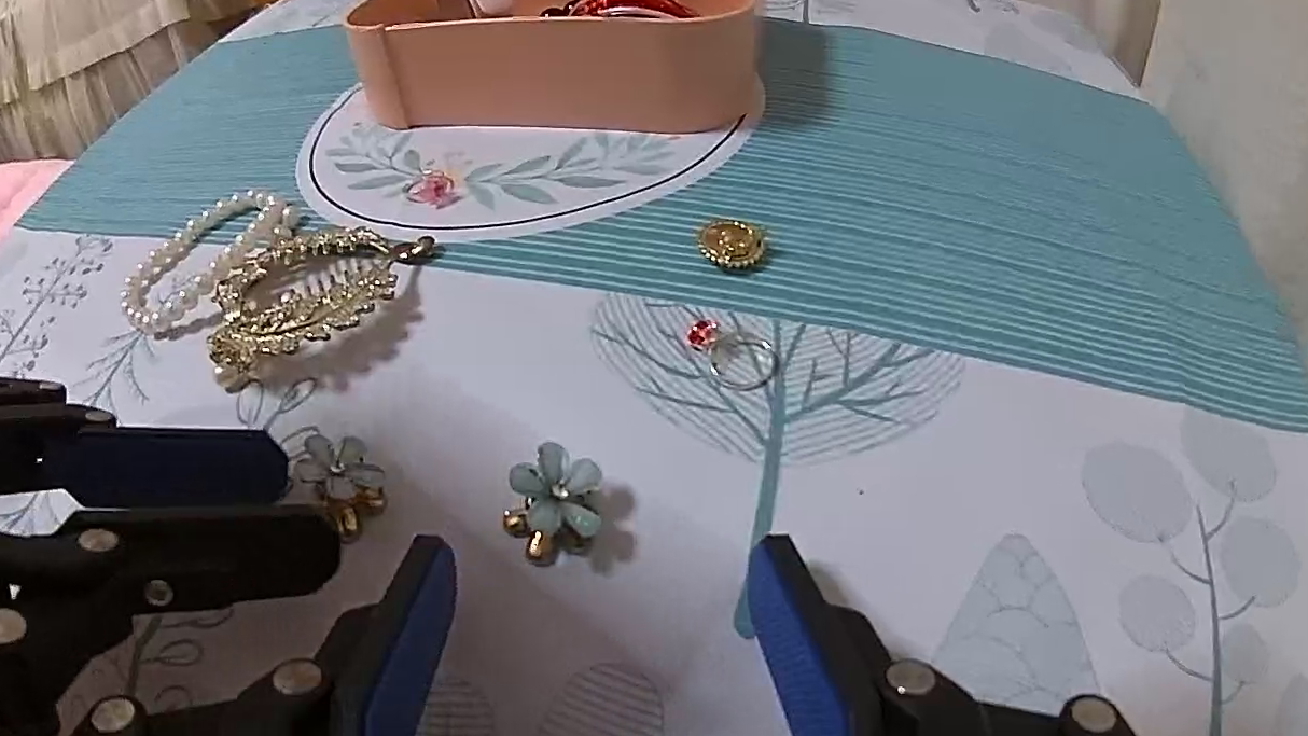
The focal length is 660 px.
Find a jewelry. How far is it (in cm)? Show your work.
Position in the image: (734, 245)
Opposite edges: (697, 244), (765, 244)
Span in the image = 765 − 697 = 68 px
Actual span ≈ 2.0 cm
Depth = focal length × actual span / span in the image = 660 × 2.0 / 68 = 19.4 cm
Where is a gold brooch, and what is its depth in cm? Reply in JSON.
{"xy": [254, 328], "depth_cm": 16.9}
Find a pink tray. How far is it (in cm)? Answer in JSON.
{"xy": [589, 74], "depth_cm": 22.4}
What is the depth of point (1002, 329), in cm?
16.2
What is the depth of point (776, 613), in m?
0.101
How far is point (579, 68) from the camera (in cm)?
22.3
